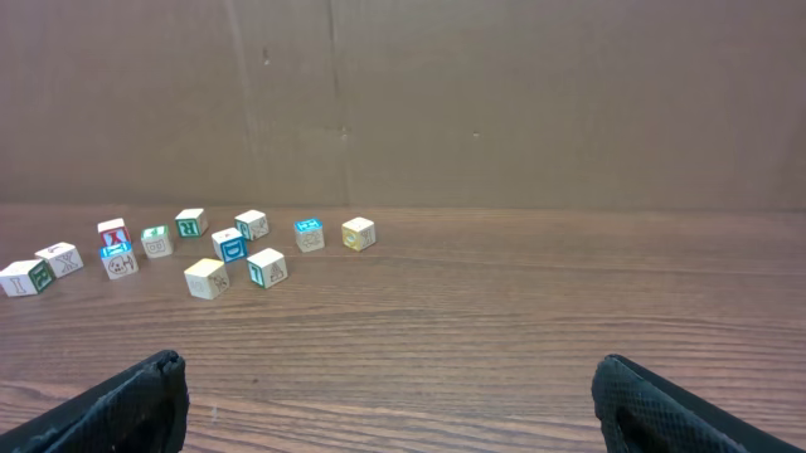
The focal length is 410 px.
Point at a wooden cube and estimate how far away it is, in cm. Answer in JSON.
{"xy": [205, 276], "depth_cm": 42.9}
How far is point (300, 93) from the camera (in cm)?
59.4
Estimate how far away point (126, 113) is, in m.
0.649
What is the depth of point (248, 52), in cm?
57.8
